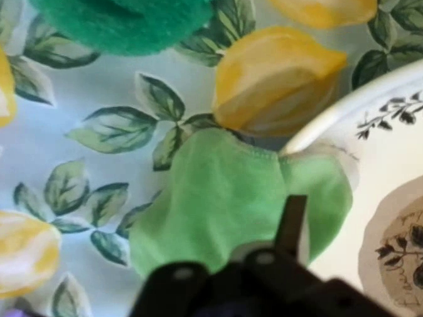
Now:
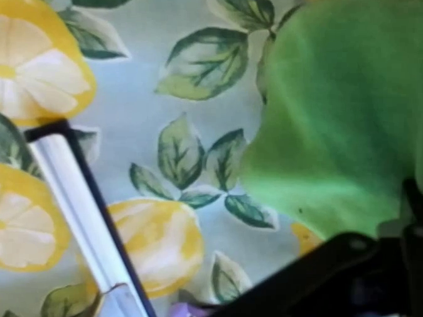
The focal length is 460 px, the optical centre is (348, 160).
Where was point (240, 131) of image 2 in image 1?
[125, 184]
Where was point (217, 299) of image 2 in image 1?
[52, 314]
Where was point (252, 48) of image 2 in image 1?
[158, 131]
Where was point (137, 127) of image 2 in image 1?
[37, 156]
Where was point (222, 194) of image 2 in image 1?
[91, 228]
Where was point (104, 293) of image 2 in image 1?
out of view
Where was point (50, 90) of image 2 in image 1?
out of view
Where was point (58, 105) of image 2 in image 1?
out of view
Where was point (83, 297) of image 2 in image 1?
out of view
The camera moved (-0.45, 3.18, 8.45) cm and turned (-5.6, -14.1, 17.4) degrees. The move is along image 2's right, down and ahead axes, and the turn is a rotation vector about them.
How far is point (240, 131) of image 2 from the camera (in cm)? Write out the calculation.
Same point in image 1: (125, 184)
Lens distortion: small
Corrected for the turn = (125, 184) rotated by (5.6, 14.1, -17.4) degrees = (261, 183)
Shift in y = 183 - 131 = 52 px
Pixels from centre = 183 - 160 = 23 px
Depth = (focal length * move down - pixels from centre * move ahead) / shift = (460 * 3.18 - 23 * 8.45) / 52 = (1462.8 - 194.35) / 52 = 1268.45 / 52 = 24.4 cm
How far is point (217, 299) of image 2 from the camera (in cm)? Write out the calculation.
Same point in image 1: (52, 314)
Lens distortion: small
Corrected for the turn = (52, 314) rotated by (5.6, 14.1, -17.4) degrees = (241, 308)
Shift in x = 241 - 217 = 24 px
Pixels from centre = 241 - 348 = -107 px
Depth = (focal length * move right - pixels from centre * move ahead) / shift = (460 * (-0.45) - (-107) * 8.45) / 24 = (-207 - (-904.15)) / 24 = 697.15 / 24 = 29.0 cm
